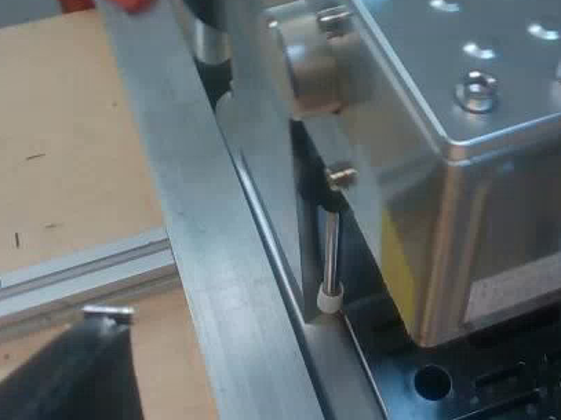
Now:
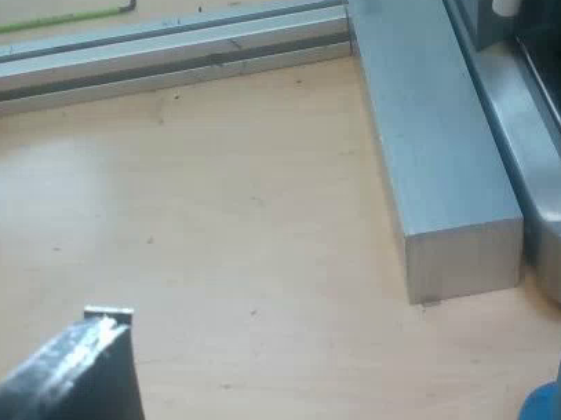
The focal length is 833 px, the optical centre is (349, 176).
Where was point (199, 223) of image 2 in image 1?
out of view
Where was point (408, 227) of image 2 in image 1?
out of view
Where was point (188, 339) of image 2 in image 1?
out of view
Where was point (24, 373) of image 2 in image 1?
on the gripper
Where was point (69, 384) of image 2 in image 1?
on the gripper
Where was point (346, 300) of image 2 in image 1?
out of view
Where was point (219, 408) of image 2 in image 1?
out of view
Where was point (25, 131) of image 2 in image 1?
out of view
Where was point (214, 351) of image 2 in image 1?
out of view
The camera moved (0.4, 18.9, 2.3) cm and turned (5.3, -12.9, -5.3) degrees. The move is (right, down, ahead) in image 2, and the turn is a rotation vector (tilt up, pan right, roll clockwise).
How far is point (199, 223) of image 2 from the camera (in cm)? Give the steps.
Same point in image 1: out of view, so can't triangulate
Estimated depth ~ 43.1 cm
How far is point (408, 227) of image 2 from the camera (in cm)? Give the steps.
Same point in image 1: out of view, so can't triangulate
Estimated depth ~ 35.1 cm
